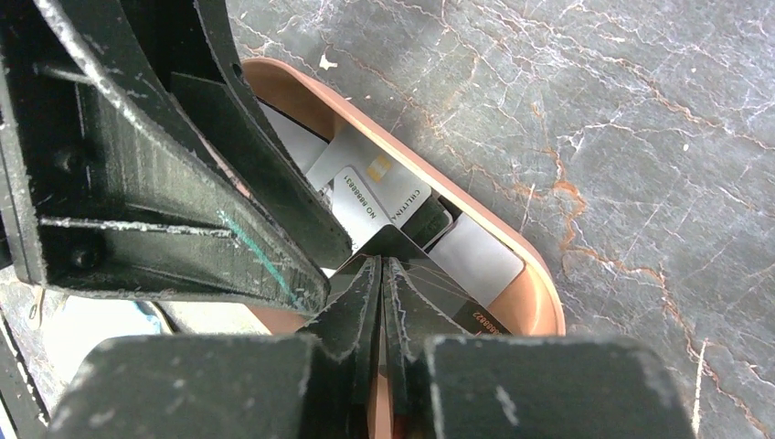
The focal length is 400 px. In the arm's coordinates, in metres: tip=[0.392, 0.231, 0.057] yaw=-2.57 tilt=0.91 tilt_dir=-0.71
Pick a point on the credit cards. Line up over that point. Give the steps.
Credit cards: at (385, 197)
Spot straight below the gripper: (415, 252)
Gap right in the image: about -0.010 m
Gap up in the image: about 0.027 m
Image right, in the arm's axes = (cos(yaw), sin(yaw)) = (cos(-2.57), sin(-2.57)) = (-0.841, -0.541)
Image up, in the arm's axes = (-sin(yaw), cos(yaw)) = (0.541, -0.841)
Move = gap right * image right + gap up * image up = -0.010 * (-0.841, -0.541) + 0.027 * (0.541, -0.841) = (0.023, -0.017) m
New position = tip + move = (0.392, 0.231) + (0.023, -0.017) = (0.415, 0.214) m
Length of the move = sqrt(0.023^2 + (-0.017)^2) = 0.029 m
Lined up before the move (within 0.02 m)? 0.029 >= 0.02, so no
